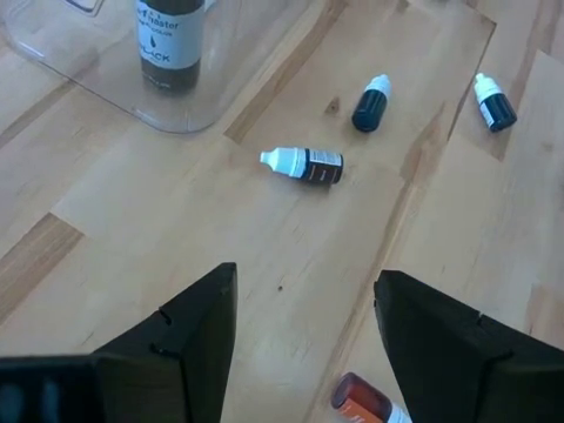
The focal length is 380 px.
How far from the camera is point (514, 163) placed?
0.945ft

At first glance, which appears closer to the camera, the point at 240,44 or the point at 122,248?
the point at 122,248

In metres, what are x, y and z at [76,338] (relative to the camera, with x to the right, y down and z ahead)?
(-0.096, 0.059, 0.174)

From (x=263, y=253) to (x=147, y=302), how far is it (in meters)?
0.066

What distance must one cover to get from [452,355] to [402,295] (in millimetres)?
20

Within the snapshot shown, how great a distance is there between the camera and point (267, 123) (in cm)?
24.8

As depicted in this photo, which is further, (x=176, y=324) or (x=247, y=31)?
(x=247, y=31)

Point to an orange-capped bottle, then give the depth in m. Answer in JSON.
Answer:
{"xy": [368, 403], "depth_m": 0.177}

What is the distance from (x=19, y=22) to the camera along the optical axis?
234mm

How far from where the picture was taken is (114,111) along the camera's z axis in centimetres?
22.5

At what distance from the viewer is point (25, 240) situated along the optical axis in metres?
0.185

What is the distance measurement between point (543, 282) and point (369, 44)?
214mm

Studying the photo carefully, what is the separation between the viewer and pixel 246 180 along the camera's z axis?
0.749 feet

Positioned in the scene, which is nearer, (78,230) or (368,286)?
(78,230)

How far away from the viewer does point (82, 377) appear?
1.35 inches

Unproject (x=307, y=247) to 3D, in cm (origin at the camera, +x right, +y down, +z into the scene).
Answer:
(1.4, 2.1, 22.0)

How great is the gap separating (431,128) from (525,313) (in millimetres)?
139

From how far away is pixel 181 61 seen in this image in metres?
0.214
